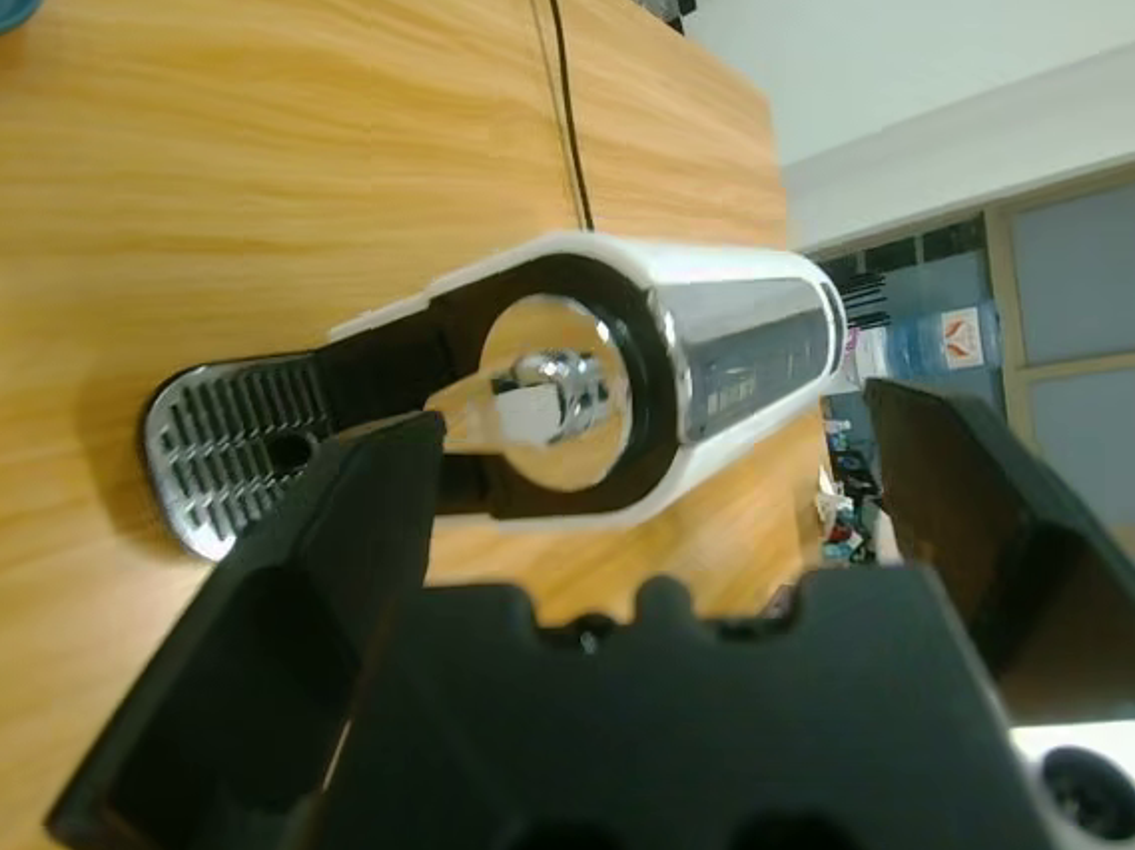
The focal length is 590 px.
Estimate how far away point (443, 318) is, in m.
0.23
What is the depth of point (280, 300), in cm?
29.0
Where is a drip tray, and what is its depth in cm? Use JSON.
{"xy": [234, 429], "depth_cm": 24.4}
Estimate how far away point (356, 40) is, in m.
0.34
